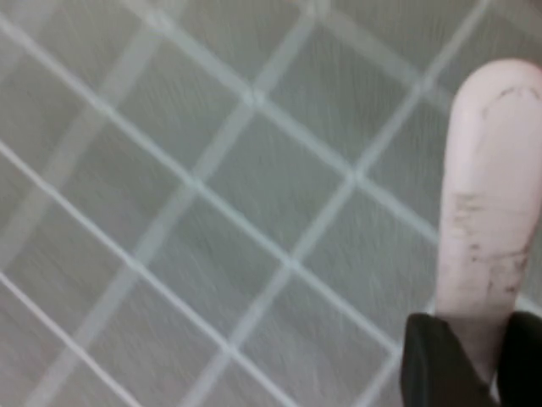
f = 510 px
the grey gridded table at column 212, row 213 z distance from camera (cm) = 22.5
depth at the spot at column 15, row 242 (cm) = 24.2
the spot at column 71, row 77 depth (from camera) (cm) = 25.1
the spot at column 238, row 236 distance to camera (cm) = 21.9
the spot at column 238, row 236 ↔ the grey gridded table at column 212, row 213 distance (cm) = 1.7
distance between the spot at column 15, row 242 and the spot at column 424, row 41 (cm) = 20.5
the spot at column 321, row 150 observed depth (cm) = 21.8
